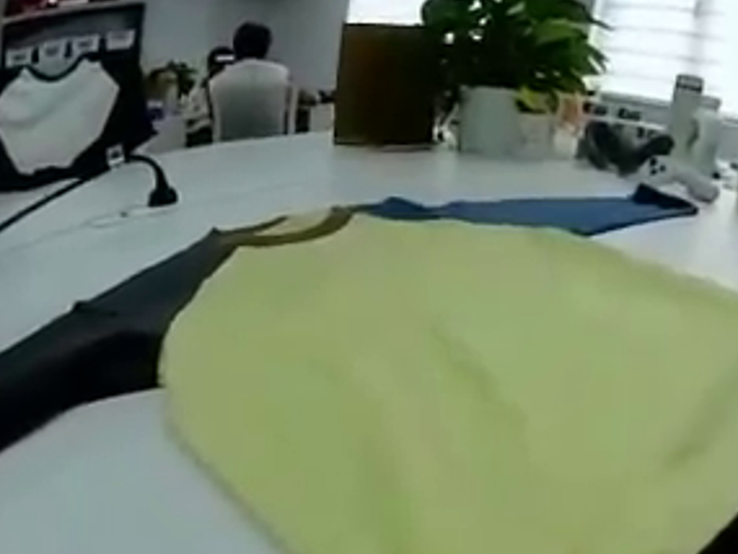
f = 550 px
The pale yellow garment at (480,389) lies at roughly 21.6cm from the camera.
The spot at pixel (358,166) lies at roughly 81.5cm from the camera.
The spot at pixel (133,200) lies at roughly 65.5cm from the camera.
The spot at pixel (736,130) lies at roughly 189.7cm from the camera.
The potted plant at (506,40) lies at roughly 92.5cm from the camera.
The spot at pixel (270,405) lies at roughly 21.7cm from the camera.
